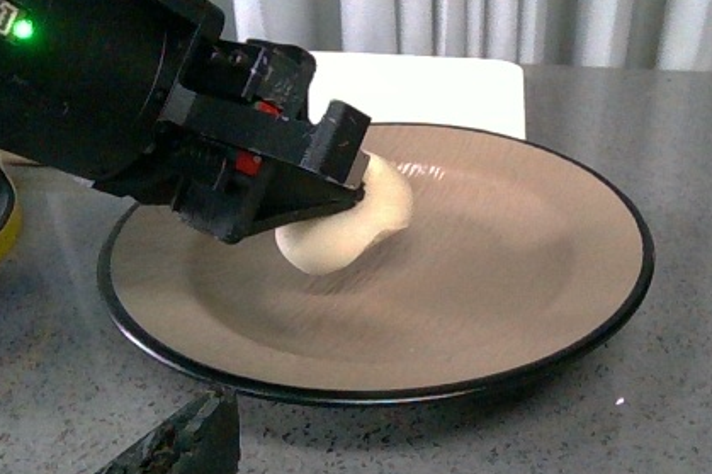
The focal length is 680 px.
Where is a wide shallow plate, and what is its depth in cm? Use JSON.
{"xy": [519, 265], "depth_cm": 31.5}
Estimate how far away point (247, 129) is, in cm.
21.1
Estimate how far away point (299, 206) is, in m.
0.252
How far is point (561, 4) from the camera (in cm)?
69.9
